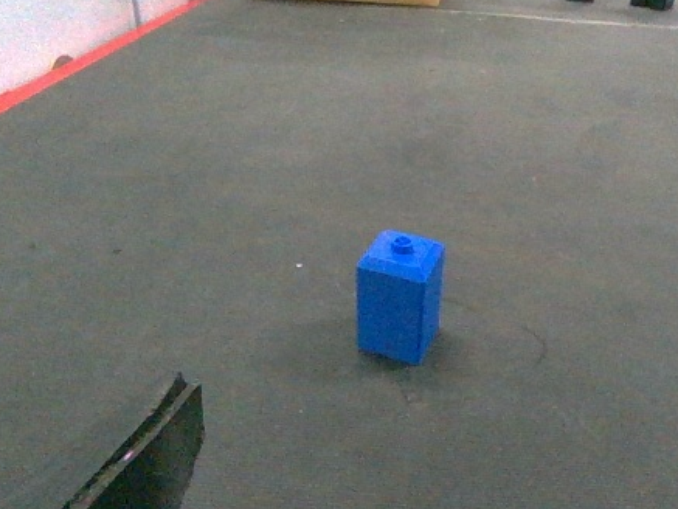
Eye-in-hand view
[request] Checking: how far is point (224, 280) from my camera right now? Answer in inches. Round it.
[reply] 19 inches.
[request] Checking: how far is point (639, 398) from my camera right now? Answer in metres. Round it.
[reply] 0.37 metres.
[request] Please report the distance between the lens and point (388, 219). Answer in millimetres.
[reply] 564 millimetres.
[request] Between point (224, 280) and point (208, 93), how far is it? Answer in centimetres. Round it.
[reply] 46 centimetres.
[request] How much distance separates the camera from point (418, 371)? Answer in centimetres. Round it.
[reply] 39 centimetres.
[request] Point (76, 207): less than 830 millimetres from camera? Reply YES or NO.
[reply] YES.
